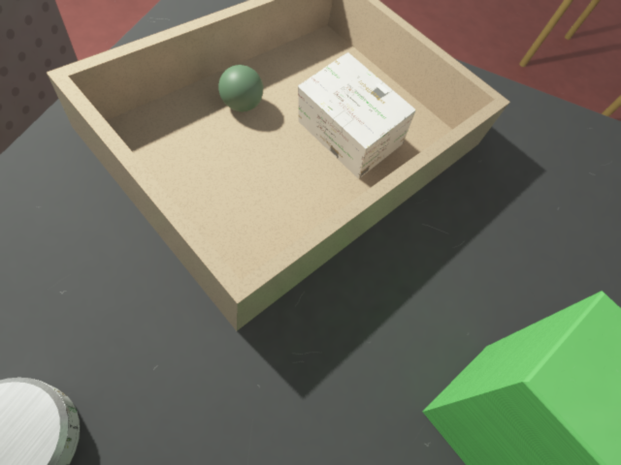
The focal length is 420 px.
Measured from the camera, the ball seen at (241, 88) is 474 mm away.
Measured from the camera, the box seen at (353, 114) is 451 mm away.
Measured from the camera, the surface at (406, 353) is 402 mm away.
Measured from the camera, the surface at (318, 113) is 468 mm away.
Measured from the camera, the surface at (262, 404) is 359 mm away.
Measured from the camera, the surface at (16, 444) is 289 mm away.
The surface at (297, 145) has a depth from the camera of 504 mm.
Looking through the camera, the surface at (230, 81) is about 474 mm away.
